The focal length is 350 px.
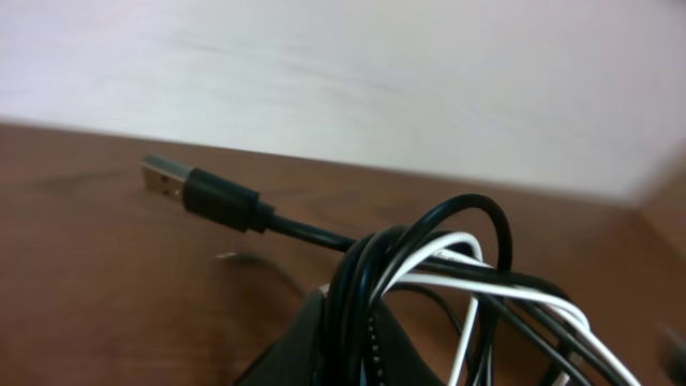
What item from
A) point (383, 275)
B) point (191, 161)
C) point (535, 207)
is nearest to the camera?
point (383, 275)

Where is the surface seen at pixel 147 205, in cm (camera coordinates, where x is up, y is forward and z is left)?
(-1.3, 39.1, 22.4)

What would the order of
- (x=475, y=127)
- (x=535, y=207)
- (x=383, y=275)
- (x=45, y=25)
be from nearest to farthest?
(x=383, y=275), (x=45, y=25), (x=475, y=127), (x=535, y=207)

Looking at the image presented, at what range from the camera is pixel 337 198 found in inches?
19.71

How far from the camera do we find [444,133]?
568 mm

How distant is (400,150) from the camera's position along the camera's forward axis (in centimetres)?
57.5

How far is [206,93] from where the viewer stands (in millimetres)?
436

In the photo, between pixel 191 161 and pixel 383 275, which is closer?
pixel 383 275

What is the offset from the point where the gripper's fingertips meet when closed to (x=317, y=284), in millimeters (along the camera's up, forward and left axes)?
(-69, 297, 30)

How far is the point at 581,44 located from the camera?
50.1 cm

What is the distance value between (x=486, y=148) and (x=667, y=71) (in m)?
0.315

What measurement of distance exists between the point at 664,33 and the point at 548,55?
18.9cm

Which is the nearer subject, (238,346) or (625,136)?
(238,346)

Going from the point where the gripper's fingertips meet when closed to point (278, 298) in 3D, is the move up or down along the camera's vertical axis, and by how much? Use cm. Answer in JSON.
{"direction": "down", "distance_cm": 7.6}

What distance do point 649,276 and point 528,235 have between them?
254 mm

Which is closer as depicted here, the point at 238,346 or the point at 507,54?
the point at 238,346

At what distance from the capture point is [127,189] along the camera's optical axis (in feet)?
1.302

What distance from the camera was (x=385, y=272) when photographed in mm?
88

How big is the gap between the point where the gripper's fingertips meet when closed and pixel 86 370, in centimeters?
28.8

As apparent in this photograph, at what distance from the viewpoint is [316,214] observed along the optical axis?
18.33 inches

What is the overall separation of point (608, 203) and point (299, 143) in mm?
722

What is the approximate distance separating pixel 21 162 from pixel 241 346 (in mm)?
317

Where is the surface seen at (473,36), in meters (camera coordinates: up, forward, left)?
(0.207, 0.458, -0.169)

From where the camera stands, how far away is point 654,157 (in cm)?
74.5

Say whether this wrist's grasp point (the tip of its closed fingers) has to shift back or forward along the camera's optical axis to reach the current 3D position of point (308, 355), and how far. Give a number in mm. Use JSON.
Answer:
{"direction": "back", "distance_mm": 31}

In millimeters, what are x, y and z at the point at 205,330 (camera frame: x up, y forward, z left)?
(-127, 320, 130)

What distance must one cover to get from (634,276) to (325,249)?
1.868 ft
